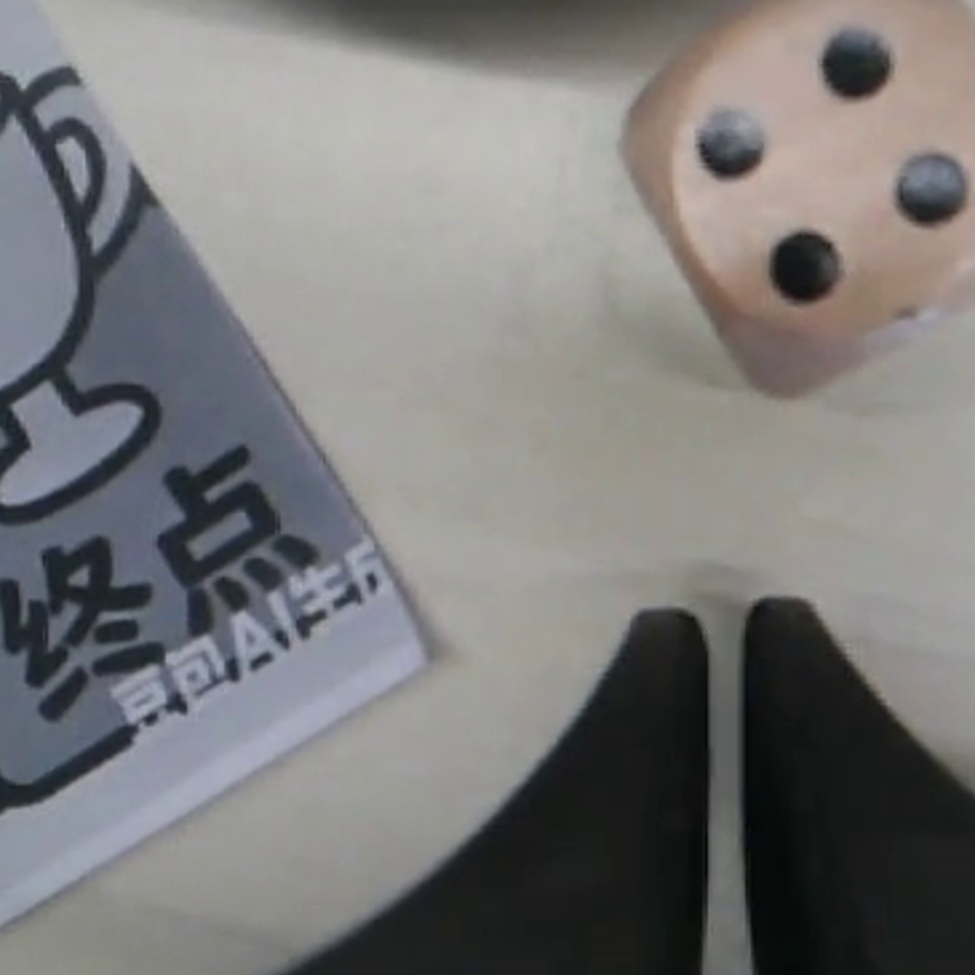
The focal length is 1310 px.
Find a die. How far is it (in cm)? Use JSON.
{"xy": [848, 166], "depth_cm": 10.3}
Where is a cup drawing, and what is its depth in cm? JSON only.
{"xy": [60, 474], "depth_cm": 14.0}
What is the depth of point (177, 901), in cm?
14.2
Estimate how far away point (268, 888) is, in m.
0.141
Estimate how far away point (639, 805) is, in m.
0.081
